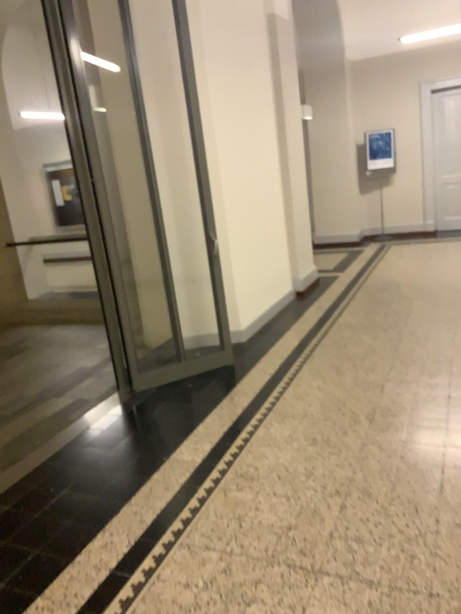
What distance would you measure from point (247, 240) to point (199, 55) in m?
1.64

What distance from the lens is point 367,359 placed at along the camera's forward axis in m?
3.88

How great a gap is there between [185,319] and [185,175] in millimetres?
1225

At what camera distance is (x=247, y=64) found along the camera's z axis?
484 centimetres

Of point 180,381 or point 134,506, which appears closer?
point 134,506

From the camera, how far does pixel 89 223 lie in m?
3.62

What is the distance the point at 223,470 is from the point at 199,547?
0.56 metres

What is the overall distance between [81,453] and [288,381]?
4.81ft

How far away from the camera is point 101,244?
369 centimetres

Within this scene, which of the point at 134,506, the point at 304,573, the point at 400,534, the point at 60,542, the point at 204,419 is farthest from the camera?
the point at 204,419

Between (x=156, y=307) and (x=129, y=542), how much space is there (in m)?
2.56

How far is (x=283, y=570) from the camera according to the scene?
6.48 feet

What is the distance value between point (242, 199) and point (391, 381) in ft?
7.28

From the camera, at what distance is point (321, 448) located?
2.77m

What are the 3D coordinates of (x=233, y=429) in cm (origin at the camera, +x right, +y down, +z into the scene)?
(2, 77, 310)

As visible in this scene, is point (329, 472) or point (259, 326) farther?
point (259, 326)

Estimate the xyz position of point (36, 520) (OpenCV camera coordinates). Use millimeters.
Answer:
(-922, 1052, 2467)

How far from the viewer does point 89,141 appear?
136 inches

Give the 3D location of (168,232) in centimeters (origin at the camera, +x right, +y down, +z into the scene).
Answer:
(-53, -59, 450)

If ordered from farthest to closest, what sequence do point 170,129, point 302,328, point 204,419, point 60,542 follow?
point 302,328 > point 170,129 > point 204,419 > point 60,542

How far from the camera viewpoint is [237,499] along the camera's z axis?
2441 mm

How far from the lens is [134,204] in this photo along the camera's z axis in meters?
4.45
